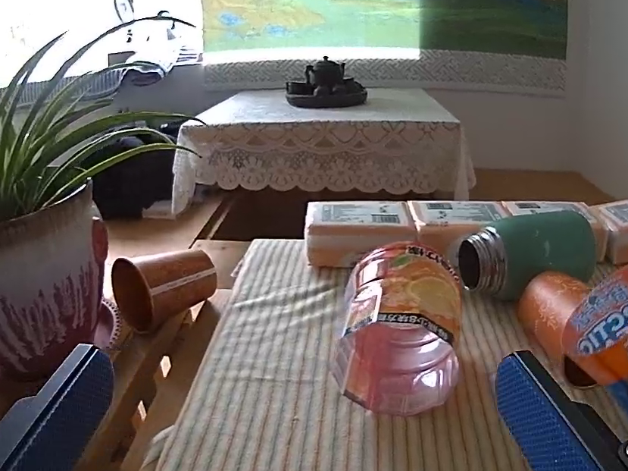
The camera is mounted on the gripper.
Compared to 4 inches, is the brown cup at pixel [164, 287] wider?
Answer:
no
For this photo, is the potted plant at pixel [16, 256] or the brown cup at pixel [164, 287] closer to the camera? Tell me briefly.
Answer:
The potted plant sits closer.
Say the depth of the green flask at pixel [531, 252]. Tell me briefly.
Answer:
Close to 14.2 inches.
